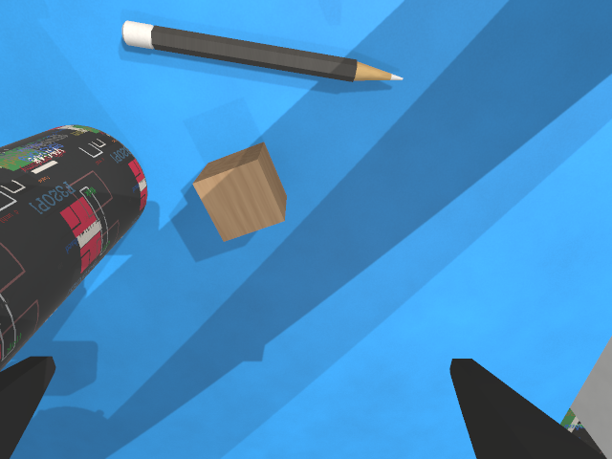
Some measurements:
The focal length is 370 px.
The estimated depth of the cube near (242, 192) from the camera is 15.1 centimeters.
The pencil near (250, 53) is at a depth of 14.6 centimeters.
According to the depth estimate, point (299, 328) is 22.0 centimeters from the camera.
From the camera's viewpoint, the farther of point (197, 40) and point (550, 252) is point (550, 252).
